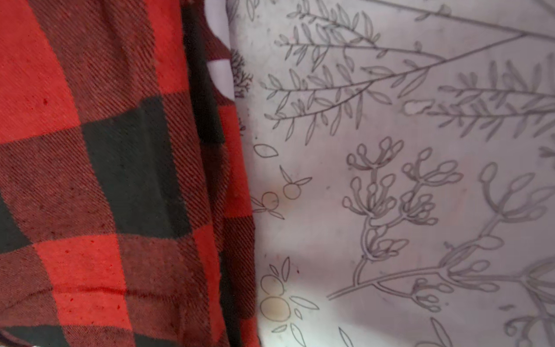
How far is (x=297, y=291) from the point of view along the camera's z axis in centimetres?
11.7

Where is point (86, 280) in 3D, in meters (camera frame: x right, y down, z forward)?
(-0.082, 0.043, 0.110)

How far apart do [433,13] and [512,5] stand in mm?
16

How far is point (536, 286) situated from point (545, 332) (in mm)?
14

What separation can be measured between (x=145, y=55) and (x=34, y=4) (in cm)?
3.9

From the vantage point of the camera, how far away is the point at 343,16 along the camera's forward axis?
9.8cm

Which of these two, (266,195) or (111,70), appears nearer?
(111,70)

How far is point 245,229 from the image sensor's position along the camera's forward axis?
11.2 centimetres

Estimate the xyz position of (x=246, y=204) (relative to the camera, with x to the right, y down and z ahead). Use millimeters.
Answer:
(-12, 11, 111)

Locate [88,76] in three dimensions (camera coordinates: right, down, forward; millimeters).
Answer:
(-59, -29, 85)

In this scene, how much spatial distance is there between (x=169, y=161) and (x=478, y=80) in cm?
8.8

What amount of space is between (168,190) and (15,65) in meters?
0.065

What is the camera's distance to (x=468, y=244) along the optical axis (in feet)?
0.328

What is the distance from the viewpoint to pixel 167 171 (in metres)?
0.089

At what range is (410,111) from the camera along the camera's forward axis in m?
0.098

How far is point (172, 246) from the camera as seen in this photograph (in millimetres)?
97

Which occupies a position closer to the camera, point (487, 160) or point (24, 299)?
point (487, 160)

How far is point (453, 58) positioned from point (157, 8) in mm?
81

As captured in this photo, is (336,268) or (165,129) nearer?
(165,129)

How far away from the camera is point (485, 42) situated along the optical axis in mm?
91

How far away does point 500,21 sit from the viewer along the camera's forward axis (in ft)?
0.296
